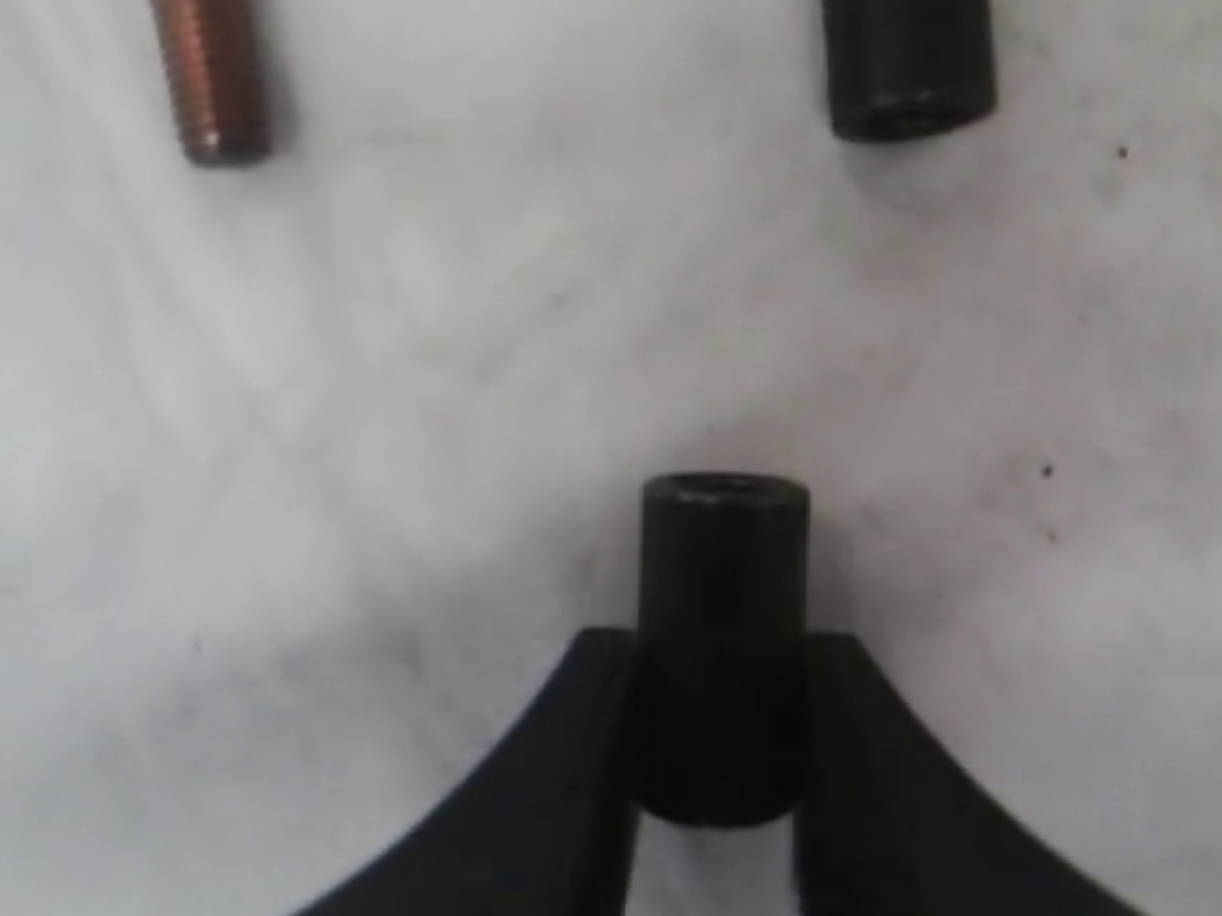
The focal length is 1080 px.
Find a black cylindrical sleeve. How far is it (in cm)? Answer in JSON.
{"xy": [725, 644], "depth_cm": 10.7}
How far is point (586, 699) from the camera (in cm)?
9.7
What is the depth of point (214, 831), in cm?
12.4
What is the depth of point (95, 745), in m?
0.12
